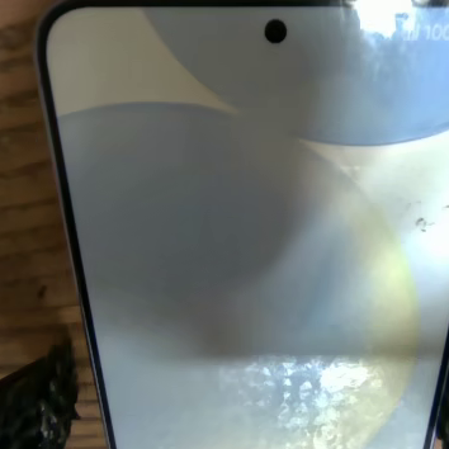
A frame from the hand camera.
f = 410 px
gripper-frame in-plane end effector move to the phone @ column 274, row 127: right 0.3cm, then up 5.7cm
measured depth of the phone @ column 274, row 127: 6.8cm
